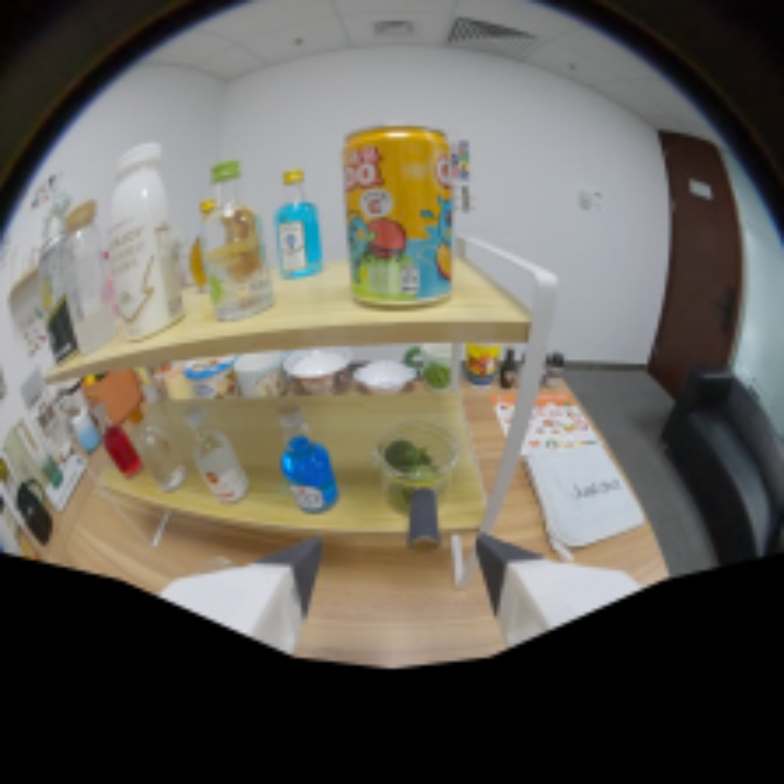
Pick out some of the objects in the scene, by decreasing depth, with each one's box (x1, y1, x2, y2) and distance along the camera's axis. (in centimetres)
white ceramic bowl: [354, 360, 416, 396]; 66.9 cm
white ceramic bowl: [284, 346, 354, 396]; 63.3 cm
glass pot with handle: [374, 420, 458, 550]; 22.8 cm
clear glass bottle: [130, 385, 186, 494]; 22.4 cm
clear glass bottle: [189, 200, 214, 294]; 22.3 cm
clear glass bottle: [186, 406, 248, 504]; 22.2 cm
blue liquid bottle: [276, 168, 322, 280]; 21.9 cm
blue liquid bottle: [280, 406, 340, 514]; 21.6 cm
wooden two-tier shelf: [46, 259, 532, 532]; 15.2 cm
clear glass bottle: [203, 161, 273, 322]; 14.3 cm
yellow soda can: [343, 126, 452, 308]; 10.8 cm

